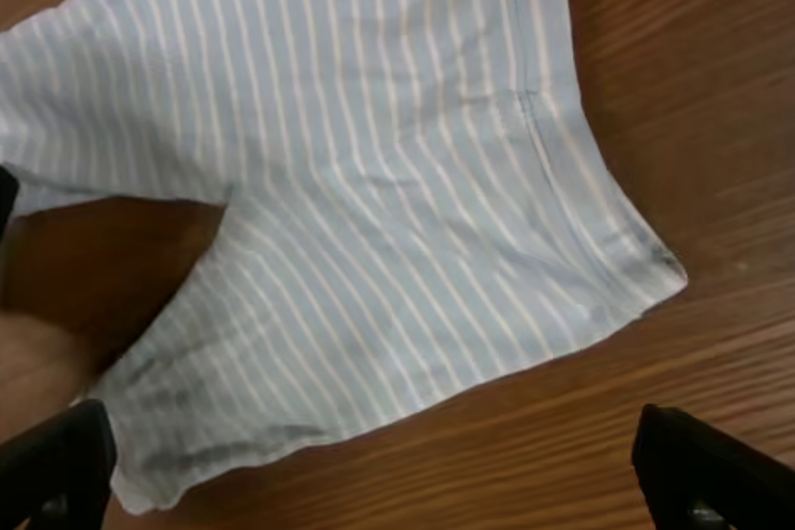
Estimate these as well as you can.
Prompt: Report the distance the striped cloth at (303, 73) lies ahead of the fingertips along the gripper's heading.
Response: 16.2 centimetres

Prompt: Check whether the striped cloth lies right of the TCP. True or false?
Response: false

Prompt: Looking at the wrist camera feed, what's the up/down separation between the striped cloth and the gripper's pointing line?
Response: up 3.6 centimetres

